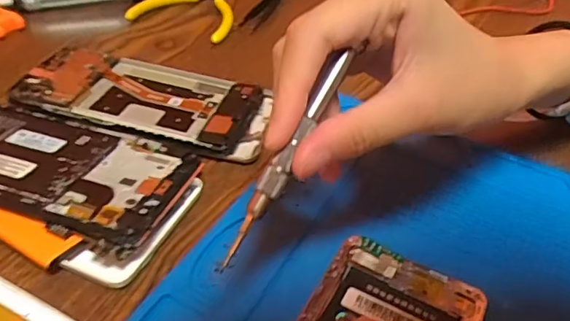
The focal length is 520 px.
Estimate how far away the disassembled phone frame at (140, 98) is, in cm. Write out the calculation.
Edge pixels: (23, 75), (264, 128)
Actual size parallel to the image plane ≈ 16.0 cm
Size in the image = √((264 − 23)² + (128 − 75)²) = 247 px
Distance = focal length × actual size ÷ size in the image = 520 × 16.0 ÷ 247 = 33.7 cm
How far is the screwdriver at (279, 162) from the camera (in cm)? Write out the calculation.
Edge pixels: (347, 47), (223, 271)
Actual size parallel to the image plane ≈ 9.6 cm
Size in the image = √((347 − 223)² + (271 − 47)²) = 256 px
Distance = focal length × actual size ÷ size in the image = 520 × 9.6 ÷ 256 = 19.5 cm
